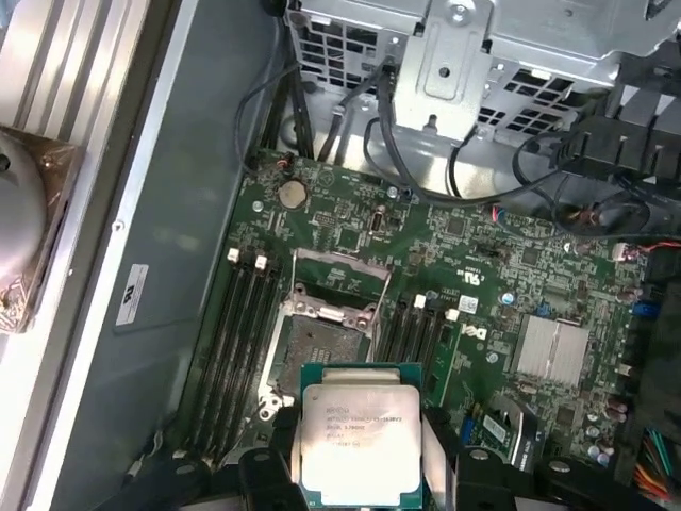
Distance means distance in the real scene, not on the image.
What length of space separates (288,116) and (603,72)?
0.703 feet

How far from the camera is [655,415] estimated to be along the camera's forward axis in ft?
0.891

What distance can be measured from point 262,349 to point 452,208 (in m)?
0.175

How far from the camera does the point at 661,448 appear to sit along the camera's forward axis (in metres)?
0.264

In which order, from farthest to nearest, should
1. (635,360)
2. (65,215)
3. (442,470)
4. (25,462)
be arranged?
(65,215) → (635,360) → (25,462) → (442,470)

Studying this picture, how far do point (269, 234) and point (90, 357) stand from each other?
167mm

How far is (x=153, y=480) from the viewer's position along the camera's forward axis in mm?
101

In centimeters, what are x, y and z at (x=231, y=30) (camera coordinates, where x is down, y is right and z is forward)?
(-12.8, -5.9, 23.3)

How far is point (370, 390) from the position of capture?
0.154 metres

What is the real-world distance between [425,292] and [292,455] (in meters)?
0.206

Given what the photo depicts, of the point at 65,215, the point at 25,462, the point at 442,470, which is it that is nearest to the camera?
the point at 442,470

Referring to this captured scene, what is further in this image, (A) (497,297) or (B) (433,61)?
(A) (497,297)

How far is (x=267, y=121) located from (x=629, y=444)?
13.83 inches

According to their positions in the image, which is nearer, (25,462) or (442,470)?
(442,470)

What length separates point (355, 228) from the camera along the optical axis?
1.028ft

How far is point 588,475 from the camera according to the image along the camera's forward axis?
0.327 feet

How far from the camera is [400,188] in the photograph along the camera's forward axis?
0.313 m

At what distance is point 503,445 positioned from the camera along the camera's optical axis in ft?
0.786

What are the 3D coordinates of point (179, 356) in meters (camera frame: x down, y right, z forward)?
(0.067, -0.110, 0.293)

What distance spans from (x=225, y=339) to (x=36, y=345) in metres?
0.165

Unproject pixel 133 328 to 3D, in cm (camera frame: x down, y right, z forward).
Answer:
(3.5, -10.4, 21.4)

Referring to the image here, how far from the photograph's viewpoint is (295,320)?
306mm

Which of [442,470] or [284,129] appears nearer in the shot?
[442,470]
